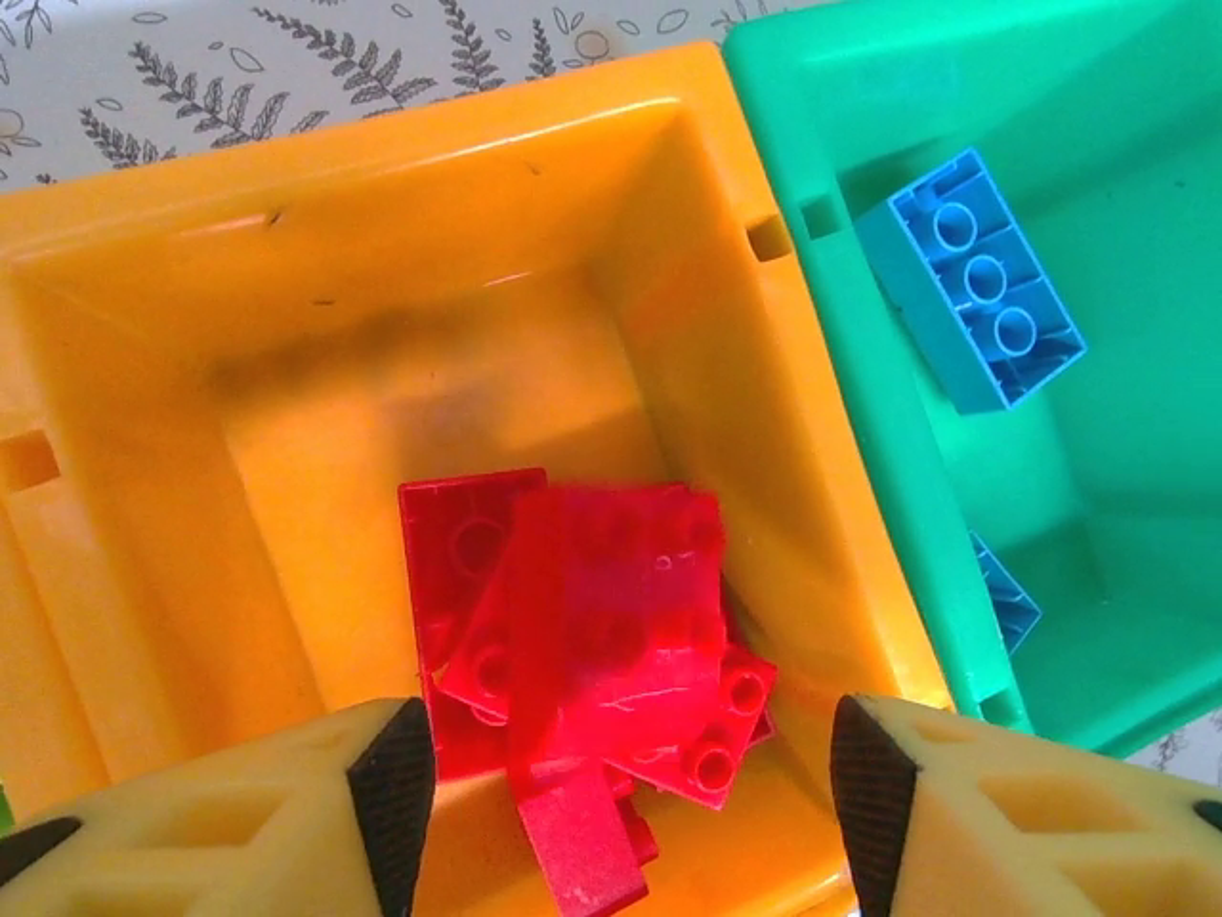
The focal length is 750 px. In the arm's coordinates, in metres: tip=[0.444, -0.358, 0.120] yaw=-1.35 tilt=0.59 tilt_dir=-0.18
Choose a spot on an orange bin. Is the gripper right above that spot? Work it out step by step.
Orange bin: pixel (382, 344)
Where the gripper would land: (569, 669)
Error right in the image ≈ -0.037 m
Error up in the image ≈ 0.070 m
Image right, in the arm's axes = (cos(yaw), sin(yaw)) = (cos(-1.35), sin(-1.35)) = (0.219, -0.976)
Image up, in the arm's axes = (-sin(yaw), cos(yaw)) = (0.976, 0.219)
Move = error right × image right + error up × image up = -0.037 × (0.219, -0.976) + 0.070 × (0.976, 0.219) = (0.060, 0.051) m
New position = tip + move = (0.444, -0.358) + (0.060, 0.051) = (0.504, -0.307) m
Length of the move = √(0.060² + 0.051²) = 0.079 m
Lined up (within 0.02 m)? 0.079 ≥ 0.02, so no
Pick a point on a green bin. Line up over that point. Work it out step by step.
Green bin: pixel (1146, 478)
Where the gripper would land: (569, 669)
Error right in the image ≈ 0.171 m
Error up in the image ≈ 0.036 m
Image right, in the arm's axes = (cos(yaw), sin(yaw)) = (cos(-1.35), sin(-1.35)) = (0.219, -0.976)
Image up, in the arm's axes = (-sin(yaw), cos(yaw)) = (0.976, 0.219)
Move = error right × image right + error up × image up = 0.171 × (0.219, -0.976) + 0.036 × (0.976, 0.219) = (0.073, -0.159) m
New position = tip + move = (0.444, -0.358) + (0.073, -0.159) = (0.517, -0.517) m
Length of the move = √(0.073² + (-0.159)²) = 0.175 m
Already lined up (within 0.02 m)? 0.175 ≥ 0.02, so no
